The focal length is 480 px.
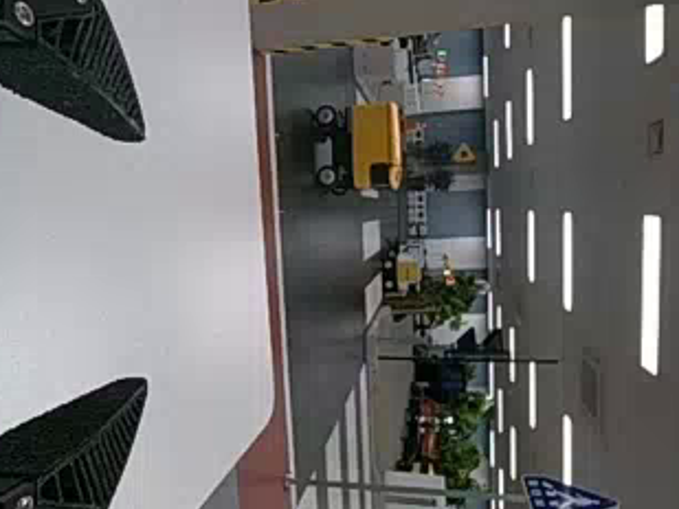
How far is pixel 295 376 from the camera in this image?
11.617 ft

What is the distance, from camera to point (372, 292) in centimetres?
777.5

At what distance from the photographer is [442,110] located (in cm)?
1221.0

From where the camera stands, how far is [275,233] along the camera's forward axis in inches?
125.28

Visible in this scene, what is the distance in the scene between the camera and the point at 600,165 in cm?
488.8

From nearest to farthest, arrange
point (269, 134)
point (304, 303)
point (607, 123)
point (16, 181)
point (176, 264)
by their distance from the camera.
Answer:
point (16, 181), point (176, 264), point (269, 134), point (304, 303), point (607, 123)

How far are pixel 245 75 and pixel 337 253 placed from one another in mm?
4516

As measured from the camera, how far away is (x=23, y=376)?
0.943ft

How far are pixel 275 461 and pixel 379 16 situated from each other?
2.707 meters

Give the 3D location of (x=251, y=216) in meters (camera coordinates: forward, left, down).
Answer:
(0.632, 0.117, -0.051)

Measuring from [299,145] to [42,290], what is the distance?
363.2 cm

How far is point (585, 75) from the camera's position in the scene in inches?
209.30

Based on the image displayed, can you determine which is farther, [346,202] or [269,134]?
[346,202]

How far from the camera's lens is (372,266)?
784.8 centimetres

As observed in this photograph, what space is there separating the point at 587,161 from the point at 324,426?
4028 mm

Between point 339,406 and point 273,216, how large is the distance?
2601 mm

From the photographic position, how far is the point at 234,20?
1.953ft

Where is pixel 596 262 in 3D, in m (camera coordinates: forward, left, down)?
(5.115, -2.752, 0.083)

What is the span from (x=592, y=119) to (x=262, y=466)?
4.816 m

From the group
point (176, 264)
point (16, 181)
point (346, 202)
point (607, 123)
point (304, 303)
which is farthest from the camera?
point (346, 202)

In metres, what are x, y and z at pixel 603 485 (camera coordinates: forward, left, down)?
(5.068, -2.814, 2.479)

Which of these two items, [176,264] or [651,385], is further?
[651,385]

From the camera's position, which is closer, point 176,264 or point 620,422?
point 176,264
